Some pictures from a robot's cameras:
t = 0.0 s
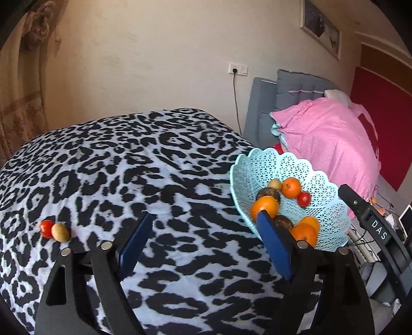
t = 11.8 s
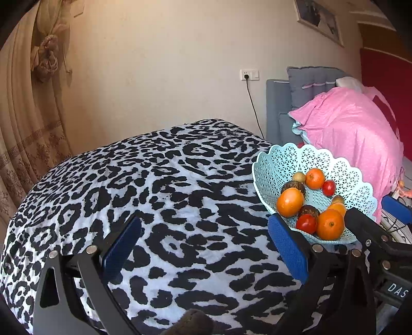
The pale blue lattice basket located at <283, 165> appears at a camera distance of 26.8 cm.
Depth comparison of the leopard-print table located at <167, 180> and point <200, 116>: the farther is point <200, 116>.
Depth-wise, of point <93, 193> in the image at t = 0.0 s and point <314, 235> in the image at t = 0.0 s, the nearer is point <314, 235> in the image at t = 0.0 s.
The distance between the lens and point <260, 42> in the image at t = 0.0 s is 97.4 cm.
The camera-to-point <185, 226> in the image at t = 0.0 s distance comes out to 19.8 cm.
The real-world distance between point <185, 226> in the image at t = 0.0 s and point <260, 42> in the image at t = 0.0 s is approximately 149.5 cm.
